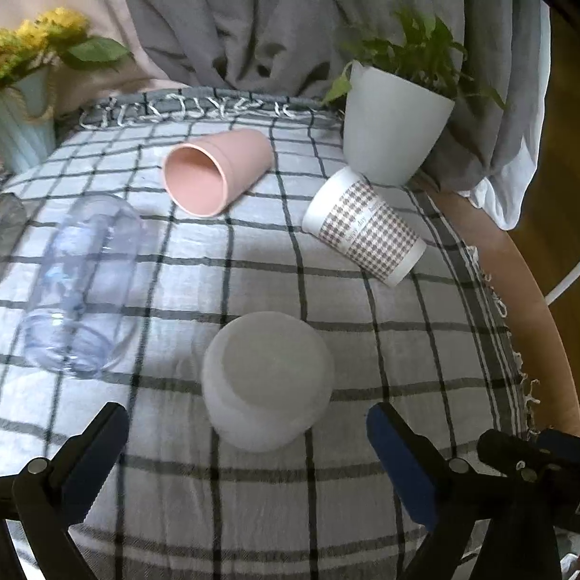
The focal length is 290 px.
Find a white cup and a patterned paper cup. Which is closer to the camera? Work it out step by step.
White cup: at (268, 373), depth: about 12.2 cm
Patterned paper cup: at (346, 215), depth: about 20.4 cm
Depths: 12.2 < 20.4
Closer to the camera: white cup
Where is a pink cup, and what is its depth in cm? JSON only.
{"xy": [207, 172], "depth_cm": 26.3}
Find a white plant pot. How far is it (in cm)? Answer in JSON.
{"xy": [397, 121], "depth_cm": 24.6}
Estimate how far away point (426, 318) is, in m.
0.221
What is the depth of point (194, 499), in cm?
14.5
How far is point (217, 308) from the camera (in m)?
0.212
